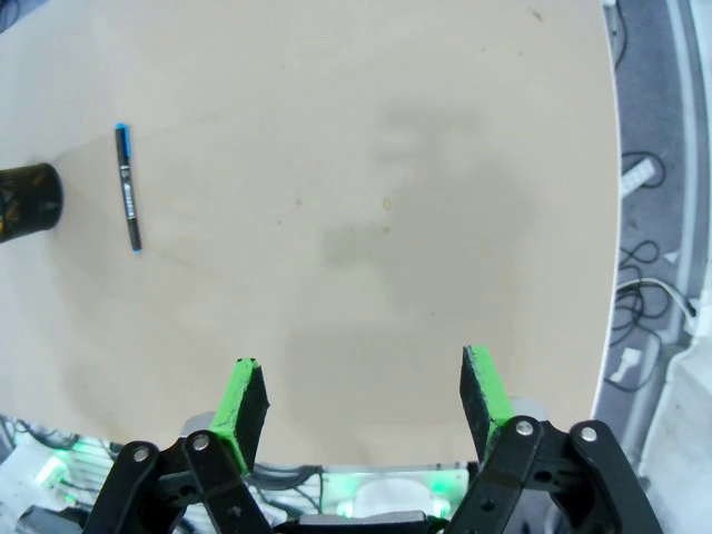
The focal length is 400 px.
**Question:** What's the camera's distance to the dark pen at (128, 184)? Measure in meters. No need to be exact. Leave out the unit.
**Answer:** 0.35

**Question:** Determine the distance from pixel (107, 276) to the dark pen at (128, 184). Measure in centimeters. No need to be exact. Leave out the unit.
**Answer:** 11

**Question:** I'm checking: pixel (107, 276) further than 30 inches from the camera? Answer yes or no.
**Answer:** no

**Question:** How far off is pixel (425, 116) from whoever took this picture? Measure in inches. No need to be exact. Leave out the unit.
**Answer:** 13

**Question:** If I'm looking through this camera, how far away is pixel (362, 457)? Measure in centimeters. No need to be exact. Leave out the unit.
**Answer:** 42

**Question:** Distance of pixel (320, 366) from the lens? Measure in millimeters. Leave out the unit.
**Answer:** 393

